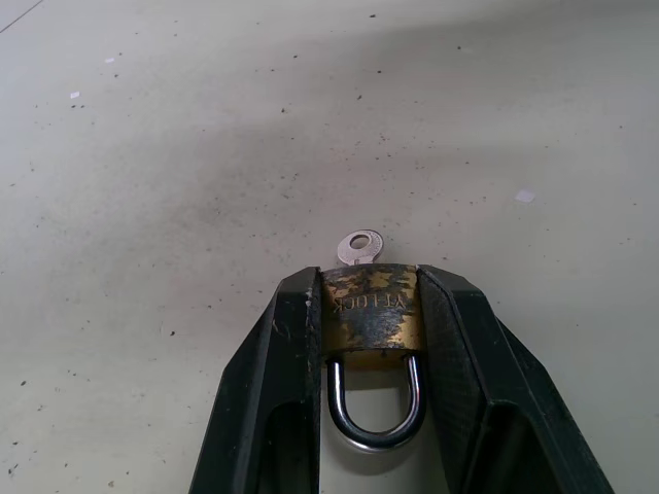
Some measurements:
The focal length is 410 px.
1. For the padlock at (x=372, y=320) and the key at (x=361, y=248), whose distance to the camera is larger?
Given the padlock at (x=372, y=320) and the key at (x=361, y=248), the farther one from the lens is the key.
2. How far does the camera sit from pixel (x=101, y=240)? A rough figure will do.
The distance from the camera to pixel (x=101, y=240) is 131 millimeters.
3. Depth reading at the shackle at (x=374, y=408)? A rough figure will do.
Relative to the camera, the shackle at (x=374, y=408) sits at a depth of 89 millimeters.
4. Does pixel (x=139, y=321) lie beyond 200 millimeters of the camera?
No
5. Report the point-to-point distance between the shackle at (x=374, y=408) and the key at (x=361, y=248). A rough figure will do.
Going straight from the shackle at (x=374, y=408) to the key at (x=361, y=248) covers 41 millimeters.
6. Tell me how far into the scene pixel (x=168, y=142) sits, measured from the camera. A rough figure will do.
The range from the camera to pixel (x=168, y=142) is 156 millimeters.
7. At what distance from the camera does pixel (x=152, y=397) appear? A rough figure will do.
Pixel (x=152, y=397) lies at roughly 98 millimeters from the camera.
